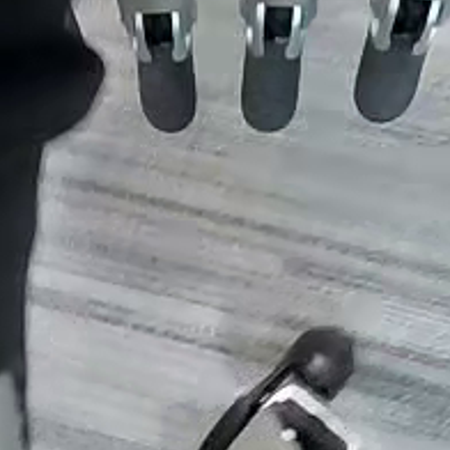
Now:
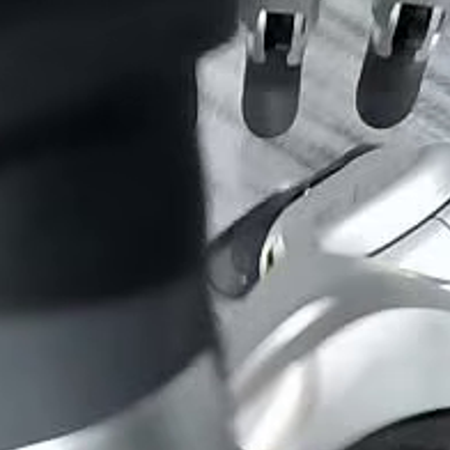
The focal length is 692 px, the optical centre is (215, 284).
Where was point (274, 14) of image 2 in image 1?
on the gripper
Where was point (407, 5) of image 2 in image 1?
on the gripper
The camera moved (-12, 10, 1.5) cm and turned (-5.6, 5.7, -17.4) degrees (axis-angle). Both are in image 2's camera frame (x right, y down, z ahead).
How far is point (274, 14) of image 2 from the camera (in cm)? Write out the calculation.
Match in image 1: it moves with the camera, so can't triangulate
Depth ≈ 15.7 cm
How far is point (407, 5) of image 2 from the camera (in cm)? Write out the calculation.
Match in image 1: it moves with the camera, so can't triangulate
Depth ≈ 14.2 cm
